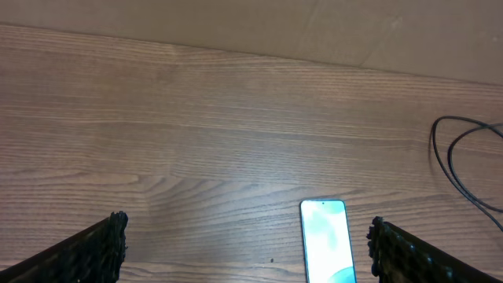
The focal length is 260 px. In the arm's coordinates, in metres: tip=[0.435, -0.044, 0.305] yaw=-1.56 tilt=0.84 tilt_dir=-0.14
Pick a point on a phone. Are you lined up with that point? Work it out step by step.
Phone: at (325, 228)
Going straight down, the gripper lands at: (216, 238)
Offset right in the image ≈ 0.169 m
Offset up in the image ≈ 0.016 m
Image right, in the arm's axes = (cos(yaw), sin(yaw)) = (cos(-1.56), sin(-1.56)) = (0.011, -1.000)
Image up, in the arm's axes = (-sin(yaw), cos(yaw)) = (1.000, 0.011)
Move = offset right · image right + offset up · image up = 0.169 · (0.011, -1.000) + 0.016 · (1.000, 0.011) = (0.018, -0.169) m
New position = tip + move = (0.435, -0.044) + (0.018, -0.169) = (0.453, -0.213) m
Distance to move = √(0.018² + (-0.169)²) = 0.170 m
Lined up (within 0.02 m)? 0.170 ≥ 0.02, so no
